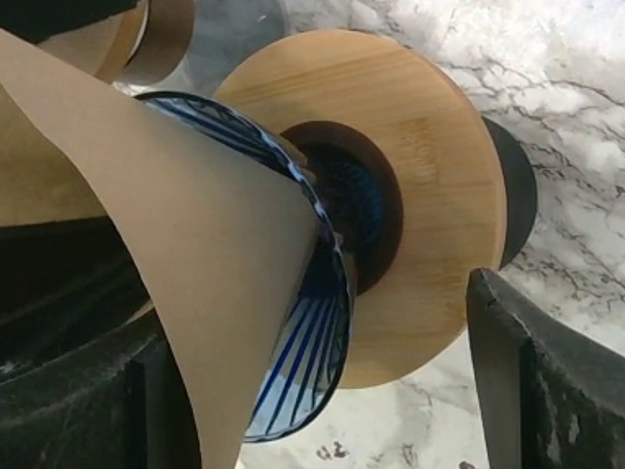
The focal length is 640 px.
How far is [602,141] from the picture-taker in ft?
0.971

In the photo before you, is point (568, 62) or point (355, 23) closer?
point (568, 62)

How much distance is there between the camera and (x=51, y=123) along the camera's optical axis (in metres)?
0.111

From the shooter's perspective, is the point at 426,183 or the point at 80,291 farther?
the point at 426,183

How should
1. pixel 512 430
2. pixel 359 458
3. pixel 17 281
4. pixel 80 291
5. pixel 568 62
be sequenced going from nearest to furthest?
pixel 512 430
pixel 17 281
pixel 80 291
pixel 568 62
pixel 359 458

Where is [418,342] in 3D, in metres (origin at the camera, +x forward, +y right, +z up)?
(0.203, 0.034, -0.034)

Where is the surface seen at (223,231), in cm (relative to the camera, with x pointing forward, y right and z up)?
(12.5, -1.7, 0.1)

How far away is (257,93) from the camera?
224 mm

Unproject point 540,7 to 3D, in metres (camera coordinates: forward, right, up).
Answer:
(0.304, 0.114, 0.113)

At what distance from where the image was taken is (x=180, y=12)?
0.314m

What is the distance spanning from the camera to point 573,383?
0.078 metres

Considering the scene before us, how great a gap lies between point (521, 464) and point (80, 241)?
0.093m

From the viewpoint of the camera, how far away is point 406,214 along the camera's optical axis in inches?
7.84

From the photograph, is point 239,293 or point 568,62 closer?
point 239,293

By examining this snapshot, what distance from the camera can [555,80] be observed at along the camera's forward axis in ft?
0.998

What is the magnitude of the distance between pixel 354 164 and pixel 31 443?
0.500ft

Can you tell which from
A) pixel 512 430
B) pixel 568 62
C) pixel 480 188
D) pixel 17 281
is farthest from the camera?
pixel 568 62

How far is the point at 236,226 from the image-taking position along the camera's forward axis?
129 millimetres

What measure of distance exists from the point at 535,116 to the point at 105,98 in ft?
0.796

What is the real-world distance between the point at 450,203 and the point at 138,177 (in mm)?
106

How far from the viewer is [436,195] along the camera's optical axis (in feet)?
0.636

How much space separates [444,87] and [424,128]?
0.045 feet

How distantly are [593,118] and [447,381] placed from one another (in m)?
0.160
